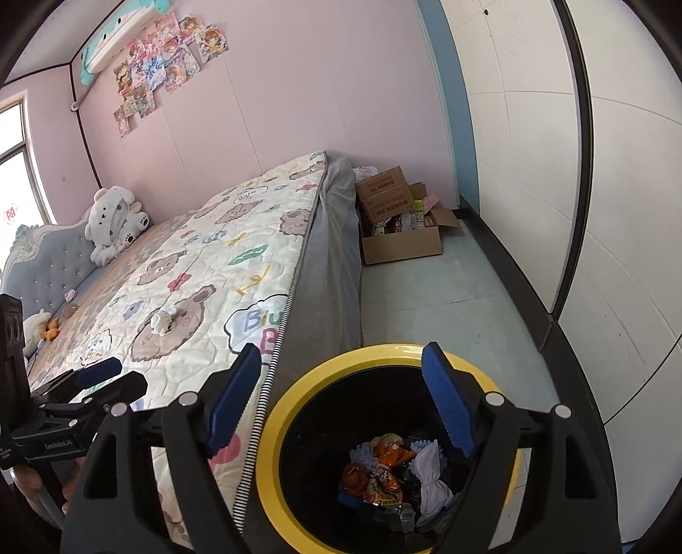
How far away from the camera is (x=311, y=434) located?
307 mm

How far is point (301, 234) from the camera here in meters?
0.618

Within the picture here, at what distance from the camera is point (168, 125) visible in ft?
4.503

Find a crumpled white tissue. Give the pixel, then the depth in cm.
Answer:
[163,321], 41.0 cm

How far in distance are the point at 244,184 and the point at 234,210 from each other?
1.838ft

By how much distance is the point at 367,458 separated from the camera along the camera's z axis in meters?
0.367

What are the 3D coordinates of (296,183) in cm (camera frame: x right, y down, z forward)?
(-20.2, -41.1, 109.5)

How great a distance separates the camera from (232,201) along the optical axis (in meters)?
1.300

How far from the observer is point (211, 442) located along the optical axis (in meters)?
0.061

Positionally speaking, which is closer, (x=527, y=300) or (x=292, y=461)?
(x=292, y=461)

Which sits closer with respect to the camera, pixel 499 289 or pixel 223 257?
pixel 223 257

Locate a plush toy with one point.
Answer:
[113, 222]

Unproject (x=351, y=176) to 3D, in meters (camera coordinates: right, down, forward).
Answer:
(0.045, -0.508, 1.259)

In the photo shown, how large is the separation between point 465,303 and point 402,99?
46.22 inches

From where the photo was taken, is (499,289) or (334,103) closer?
(499,289)

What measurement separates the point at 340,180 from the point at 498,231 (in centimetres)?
74.7

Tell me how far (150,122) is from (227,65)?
2.591 feet

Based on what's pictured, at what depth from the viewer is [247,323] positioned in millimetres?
382

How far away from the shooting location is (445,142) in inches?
53.59
